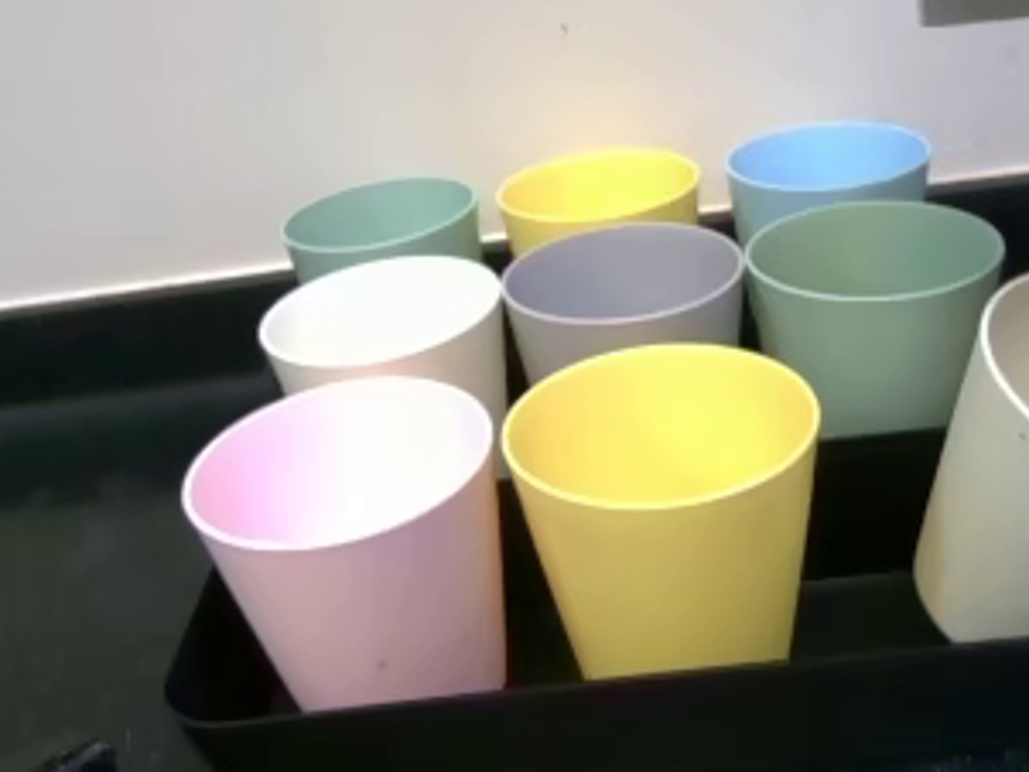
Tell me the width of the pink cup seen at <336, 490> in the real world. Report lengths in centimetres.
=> about 6.6 cm
